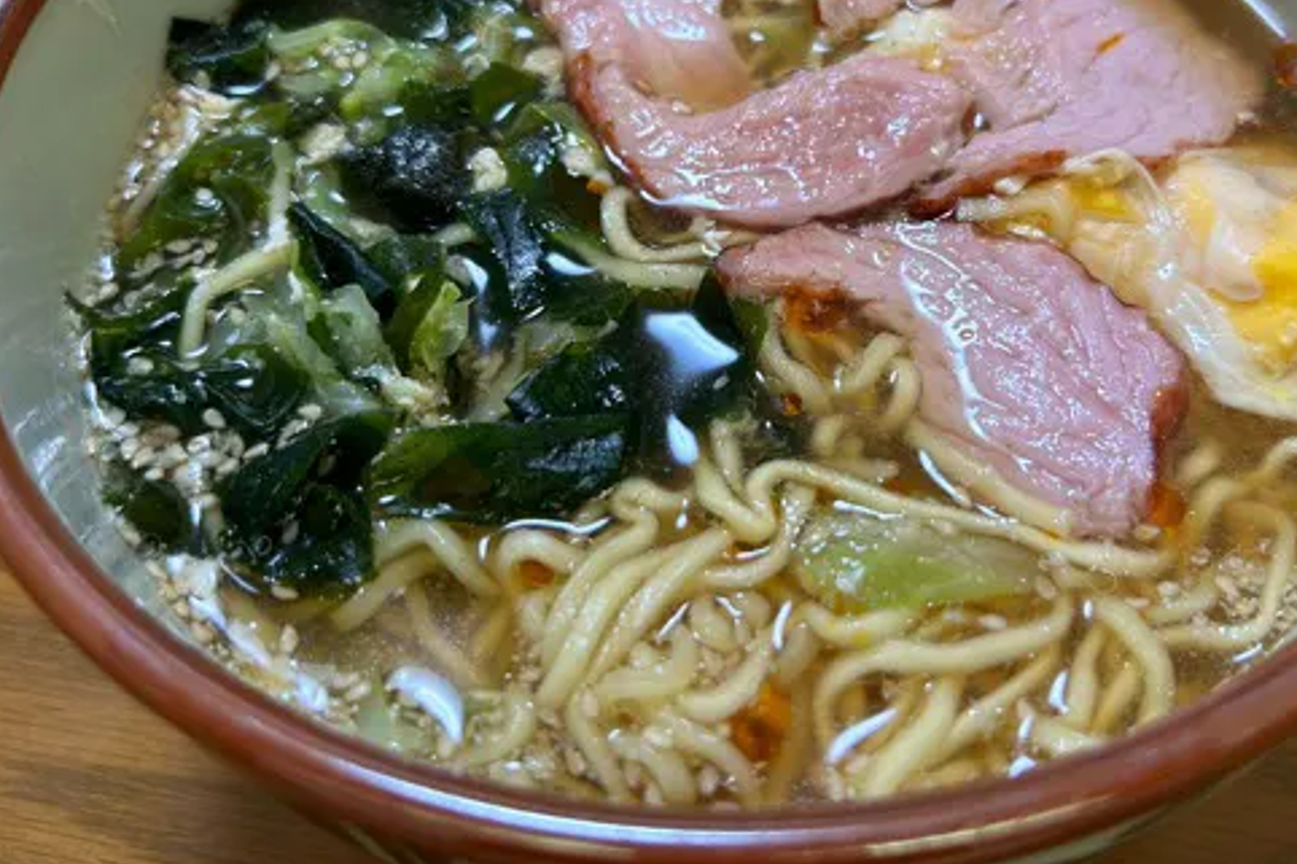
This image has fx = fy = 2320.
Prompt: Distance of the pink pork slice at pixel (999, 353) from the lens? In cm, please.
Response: Approx. 27.9 cm.

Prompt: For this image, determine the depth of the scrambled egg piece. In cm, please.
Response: Approx. 28.4 cm.

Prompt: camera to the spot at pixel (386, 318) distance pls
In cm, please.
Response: Approx. 27.5 cm.

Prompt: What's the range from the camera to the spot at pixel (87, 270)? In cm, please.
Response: Approx. 28.3 cm.

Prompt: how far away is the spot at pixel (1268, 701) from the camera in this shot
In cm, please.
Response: Approx. 21.7 cm.

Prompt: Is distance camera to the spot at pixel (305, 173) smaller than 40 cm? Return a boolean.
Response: True

